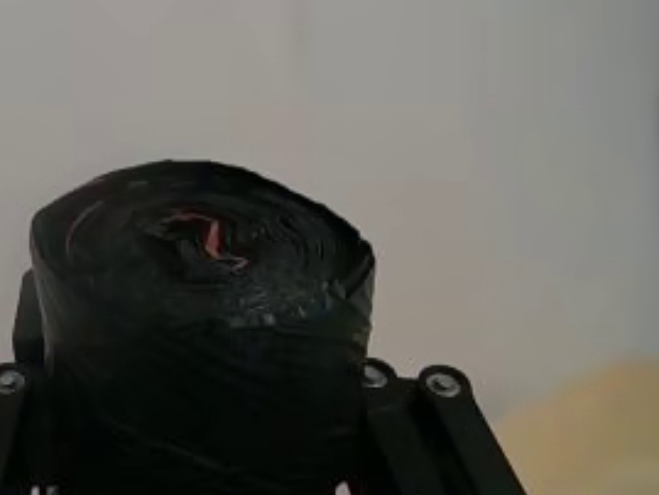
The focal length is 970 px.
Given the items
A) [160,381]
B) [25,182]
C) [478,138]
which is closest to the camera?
[160,381]

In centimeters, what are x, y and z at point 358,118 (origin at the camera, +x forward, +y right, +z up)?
(57.2, 1.5, 7.5)

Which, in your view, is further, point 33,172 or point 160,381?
point 33,172

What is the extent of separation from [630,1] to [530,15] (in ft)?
0.478

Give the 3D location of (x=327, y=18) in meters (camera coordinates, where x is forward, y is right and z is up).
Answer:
(0.541, -0.002, 0.127)

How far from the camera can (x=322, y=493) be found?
150 mm

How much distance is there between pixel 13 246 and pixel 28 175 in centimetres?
3.3

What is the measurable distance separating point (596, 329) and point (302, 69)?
1.230 feet

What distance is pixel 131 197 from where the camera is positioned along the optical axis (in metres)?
0.155

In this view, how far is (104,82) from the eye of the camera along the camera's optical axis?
1.438 feet

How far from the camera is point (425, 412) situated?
0.162 m

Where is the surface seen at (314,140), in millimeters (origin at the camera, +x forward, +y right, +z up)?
(549, -10, 60)

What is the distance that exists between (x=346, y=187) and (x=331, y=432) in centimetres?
43.0

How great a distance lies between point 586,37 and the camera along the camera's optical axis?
748 mm

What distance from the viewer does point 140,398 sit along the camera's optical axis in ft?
0.453

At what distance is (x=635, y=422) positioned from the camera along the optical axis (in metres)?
0.730

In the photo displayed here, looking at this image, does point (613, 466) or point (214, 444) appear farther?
point (613, 466)

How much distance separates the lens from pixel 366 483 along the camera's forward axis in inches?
6.10

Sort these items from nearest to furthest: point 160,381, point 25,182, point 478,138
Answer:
point 160,381
point 25,182
point 478,138

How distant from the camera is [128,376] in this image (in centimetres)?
13.8

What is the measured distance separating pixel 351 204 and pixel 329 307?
0.434 meters

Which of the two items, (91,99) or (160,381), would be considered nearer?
(160,381)
